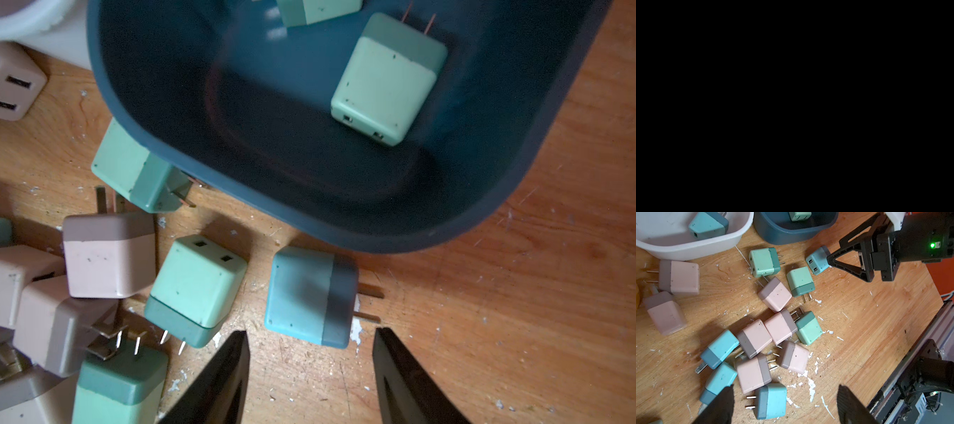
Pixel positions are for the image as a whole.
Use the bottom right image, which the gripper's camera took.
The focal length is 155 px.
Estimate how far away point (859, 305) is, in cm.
36.7
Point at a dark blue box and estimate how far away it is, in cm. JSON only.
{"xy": [799, 236], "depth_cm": 27.3}
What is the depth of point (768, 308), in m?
0.278
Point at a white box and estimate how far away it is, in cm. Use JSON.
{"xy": [694, 250], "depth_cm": 19.9}
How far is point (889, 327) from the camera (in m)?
0.396
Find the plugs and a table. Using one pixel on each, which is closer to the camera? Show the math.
Plugs: pixel (754, 338), depth ≈ 23.5 cm
Table: pixel (871, 319), depth ≈ 37.5 cm
Comparison: 23.5 < 37.5
Closer: plugs
